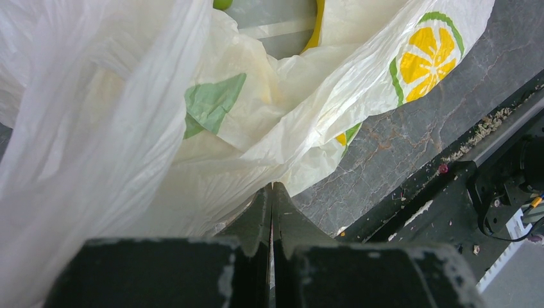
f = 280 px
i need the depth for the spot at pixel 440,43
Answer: 160 mm.
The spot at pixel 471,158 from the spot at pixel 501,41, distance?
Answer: Close to 150 mm.
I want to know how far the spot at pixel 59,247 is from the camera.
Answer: I'd estimate 140 mm.
